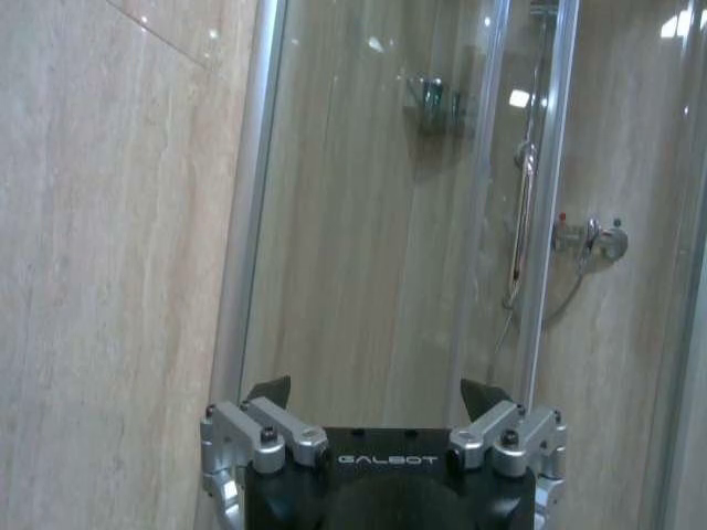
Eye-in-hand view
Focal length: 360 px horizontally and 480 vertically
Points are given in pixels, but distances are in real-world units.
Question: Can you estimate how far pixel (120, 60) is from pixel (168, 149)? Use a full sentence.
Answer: The distance from pixel (168, 149) to pixel (120, 60) is 9.4cm.

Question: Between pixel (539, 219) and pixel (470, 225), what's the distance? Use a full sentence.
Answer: The distance from pixel (539, 219) to pixel (470, 225) is 8.1cm.

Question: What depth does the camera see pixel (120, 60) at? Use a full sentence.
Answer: Looking through the camera, pixel (120, 60) is about 42.3cm away.

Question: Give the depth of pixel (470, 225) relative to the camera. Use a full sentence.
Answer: Pixel (470, 225) sits 45.9cm from the camera.

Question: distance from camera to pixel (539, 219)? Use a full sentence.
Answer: Judging by eye, pixel (539, 219) is 43.5cm from the camera.

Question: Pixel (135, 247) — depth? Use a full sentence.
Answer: Pixel (135, 247) is at a depth of 46.7cm.

